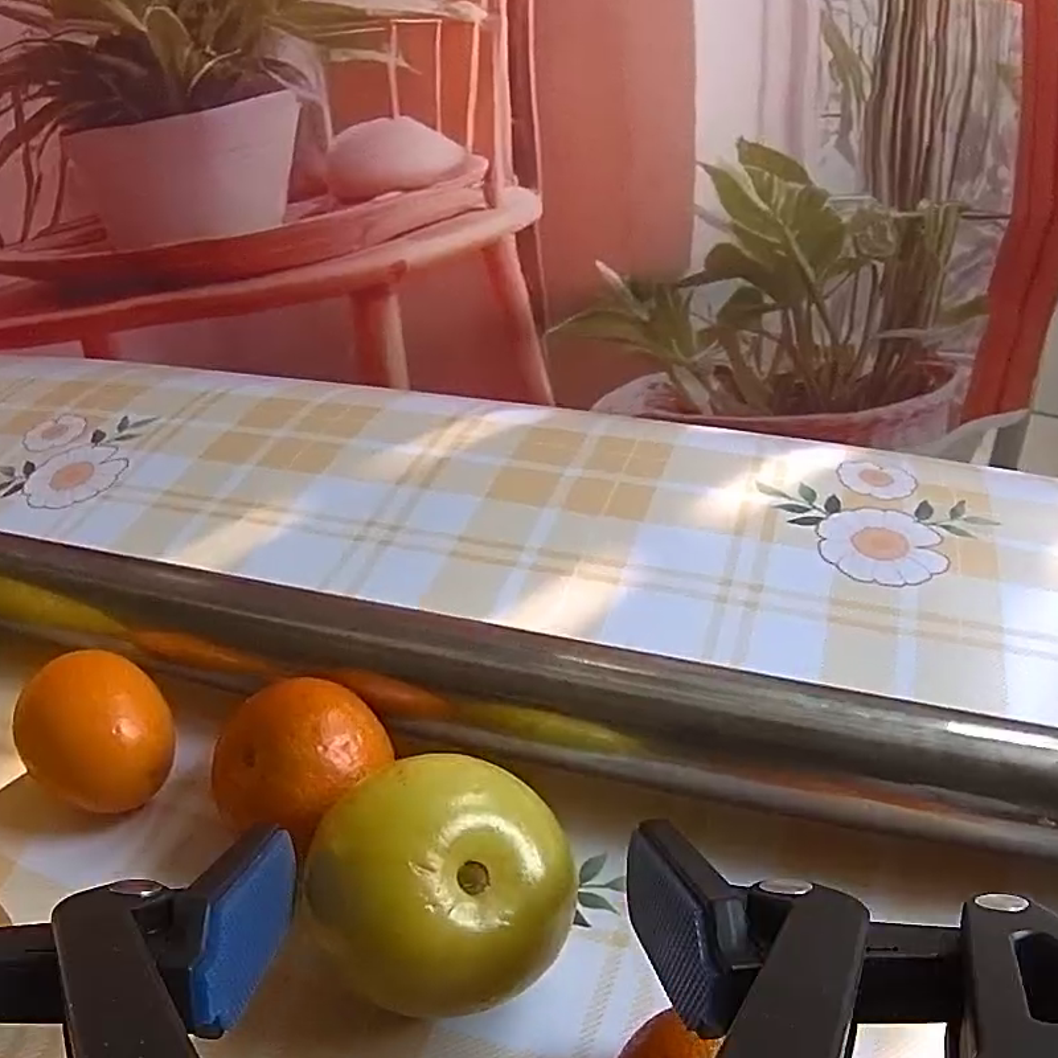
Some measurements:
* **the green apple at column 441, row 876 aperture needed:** 4.5 cm.
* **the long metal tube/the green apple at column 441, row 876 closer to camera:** The green apple.
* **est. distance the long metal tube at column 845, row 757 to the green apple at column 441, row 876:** 8.4 cm.
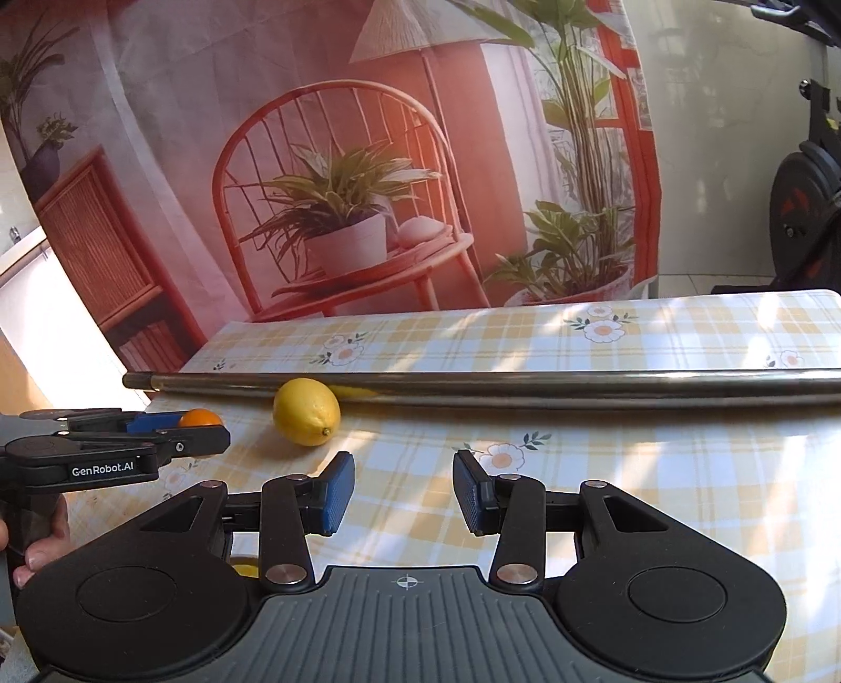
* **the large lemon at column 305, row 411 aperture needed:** 5.7 cm.
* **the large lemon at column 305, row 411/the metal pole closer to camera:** The metal pole.
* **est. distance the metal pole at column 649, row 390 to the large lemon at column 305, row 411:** 25.4 cm.
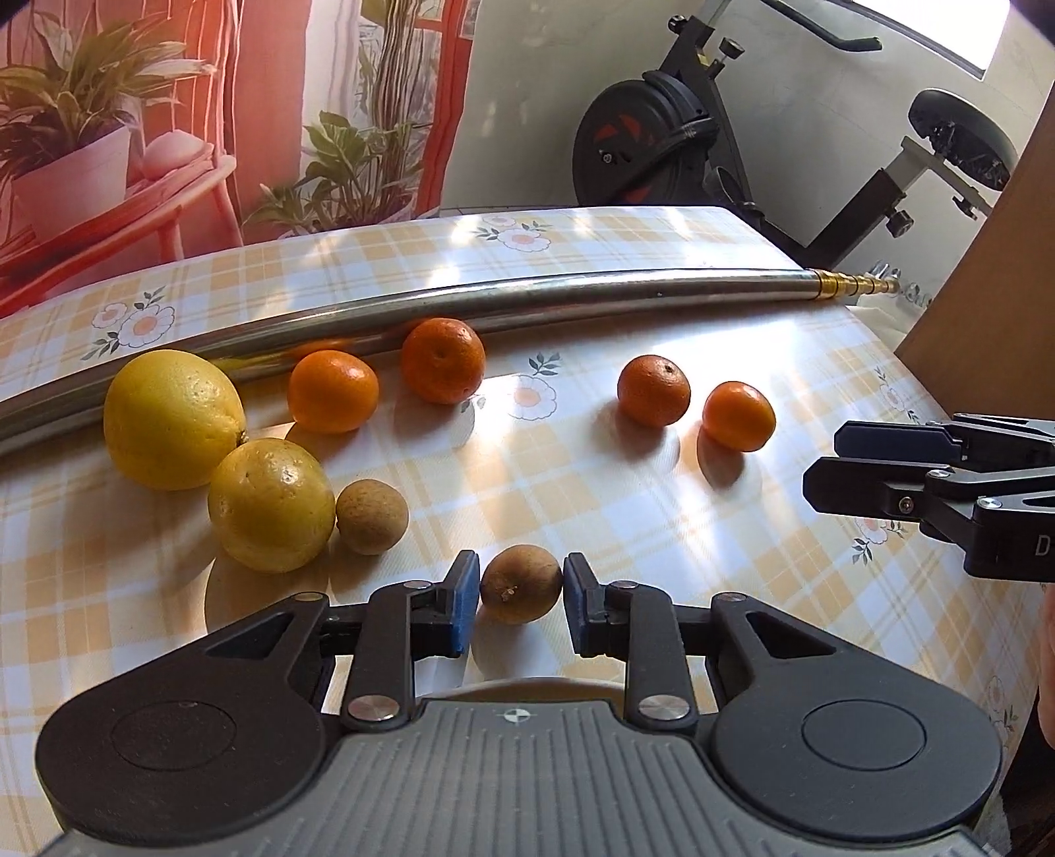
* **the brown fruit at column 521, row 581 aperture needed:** 2.6 cm.
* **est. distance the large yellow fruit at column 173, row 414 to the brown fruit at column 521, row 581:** 13.2 cm.
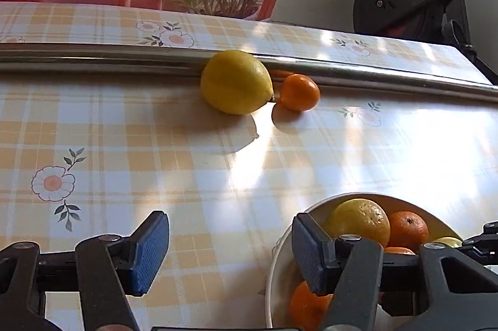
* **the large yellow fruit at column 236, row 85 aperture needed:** 5.8 cm.
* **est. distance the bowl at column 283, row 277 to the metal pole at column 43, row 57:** 26.2 cm.
